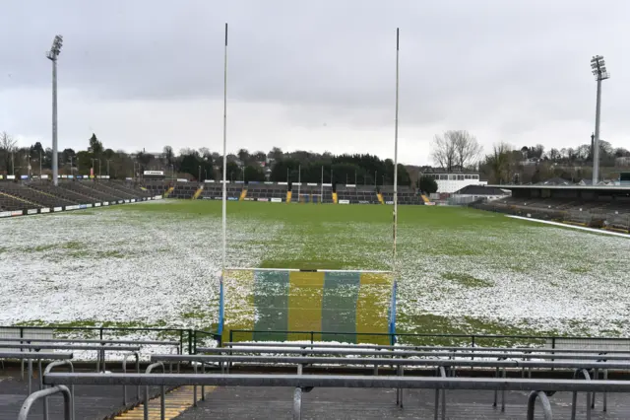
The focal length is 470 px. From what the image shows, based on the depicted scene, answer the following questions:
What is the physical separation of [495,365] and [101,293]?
16.6 metres

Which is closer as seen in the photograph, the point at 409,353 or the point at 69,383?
the point at 69,383

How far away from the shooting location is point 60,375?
9.83 ft

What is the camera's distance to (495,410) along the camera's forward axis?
702 centimetres

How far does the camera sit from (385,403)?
23.8 ft

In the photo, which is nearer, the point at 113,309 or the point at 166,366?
the point at 166,366

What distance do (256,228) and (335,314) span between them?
32005 millimetres

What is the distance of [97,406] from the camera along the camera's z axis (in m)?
7.34

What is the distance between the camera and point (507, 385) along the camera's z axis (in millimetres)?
2848

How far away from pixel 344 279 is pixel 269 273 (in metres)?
1.90

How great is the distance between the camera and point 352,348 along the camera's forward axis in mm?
8008

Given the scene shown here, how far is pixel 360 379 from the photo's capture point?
2.86m

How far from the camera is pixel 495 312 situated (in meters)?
16.5

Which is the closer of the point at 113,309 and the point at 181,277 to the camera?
the point at 113,309

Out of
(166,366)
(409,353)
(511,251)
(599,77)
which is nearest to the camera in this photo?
(409,353)

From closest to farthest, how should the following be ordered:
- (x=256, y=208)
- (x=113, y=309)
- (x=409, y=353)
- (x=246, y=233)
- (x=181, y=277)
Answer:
(x=409, y=353)
(x=113, y=309)
(x=181, y=277)
(x=246, y=233)
(x=256, y=208)

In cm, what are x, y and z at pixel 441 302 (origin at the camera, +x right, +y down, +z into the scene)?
(477, 347, 1769)

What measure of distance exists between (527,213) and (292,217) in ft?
109

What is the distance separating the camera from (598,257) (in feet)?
93.9

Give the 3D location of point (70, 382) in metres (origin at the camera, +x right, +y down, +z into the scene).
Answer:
(-1.54, 1.08, 2.95)

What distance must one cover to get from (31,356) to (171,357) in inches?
64.7

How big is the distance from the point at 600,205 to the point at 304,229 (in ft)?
133

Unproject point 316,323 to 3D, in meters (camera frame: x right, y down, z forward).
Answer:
(0.04, 2.85, 11.76)
